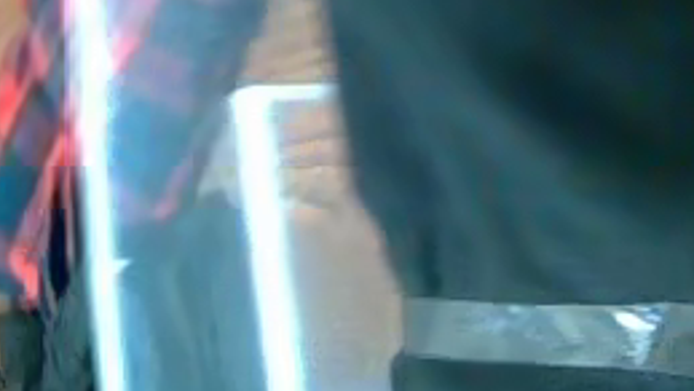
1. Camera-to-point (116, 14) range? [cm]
36.7 centimetres
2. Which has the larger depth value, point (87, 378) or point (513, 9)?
Point (87, 378)
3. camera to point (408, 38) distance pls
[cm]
17.5 centimetres
